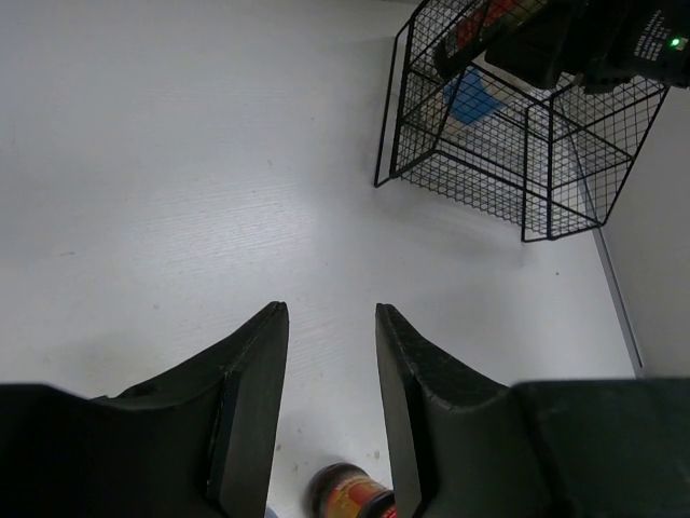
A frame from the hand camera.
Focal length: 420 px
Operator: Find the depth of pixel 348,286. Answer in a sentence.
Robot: The estimated depth of pixel 348,286 from the camera is 46.1 cm.
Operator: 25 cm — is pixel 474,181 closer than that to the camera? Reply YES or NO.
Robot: NO
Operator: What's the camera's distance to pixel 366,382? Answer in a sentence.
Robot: Measured from the camera, pixel 366,382 is 45.0 cm away.
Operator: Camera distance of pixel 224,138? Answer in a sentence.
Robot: Pixel 224,138 lies at roughly 42.8 cm from the camera.
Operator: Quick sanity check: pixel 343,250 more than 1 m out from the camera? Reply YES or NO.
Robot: NO
